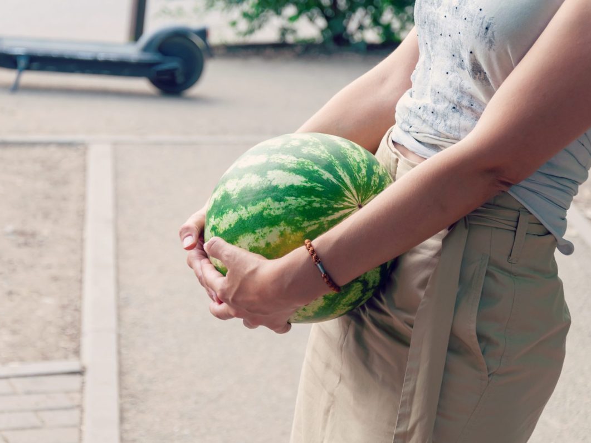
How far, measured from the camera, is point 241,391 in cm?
371

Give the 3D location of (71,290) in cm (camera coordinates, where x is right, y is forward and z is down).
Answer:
(-129, 445, 40)

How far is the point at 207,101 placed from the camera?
8504 mm

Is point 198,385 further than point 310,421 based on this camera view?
Yes

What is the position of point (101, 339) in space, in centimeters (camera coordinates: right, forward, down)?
(-99, 394, 60)

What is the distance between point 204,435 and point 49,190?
3057mm

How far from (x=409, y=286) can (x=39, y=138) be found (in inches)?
228

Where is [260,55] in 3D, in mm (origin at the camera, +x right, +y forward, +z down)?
(-490, 10823, -2322)

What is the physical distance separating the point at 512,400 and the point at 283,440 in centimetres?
194

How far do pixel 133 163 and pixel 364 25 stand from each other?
5998mm

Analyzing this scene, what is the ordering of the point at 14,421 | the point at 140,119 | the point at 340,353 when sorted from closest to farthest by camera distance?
1. the point at 340,353
2. the point at 14,421
3. the point at 140,119

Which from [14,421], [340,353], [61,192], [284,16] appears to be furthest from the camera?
[284,16]

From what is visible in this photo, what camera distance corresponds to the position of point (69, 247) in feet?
16.3

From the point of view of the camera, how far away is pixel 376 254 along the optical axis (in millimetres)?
1506

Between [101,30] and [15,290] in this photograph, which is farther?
[101,30]

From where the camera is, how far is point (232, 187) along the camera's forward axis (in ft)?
5.62

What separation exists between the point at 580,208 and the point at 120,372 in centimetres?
378

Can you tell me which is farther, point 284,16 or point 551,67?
point 284,16

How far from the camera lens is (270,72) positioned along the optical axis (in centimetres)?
1001

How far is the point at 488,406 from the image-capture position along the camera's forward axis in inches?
63.3

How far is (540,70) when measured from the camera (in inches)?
53.3

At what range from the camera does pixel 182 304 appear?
443 centimetres

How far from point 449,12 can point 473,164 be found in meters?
0.35
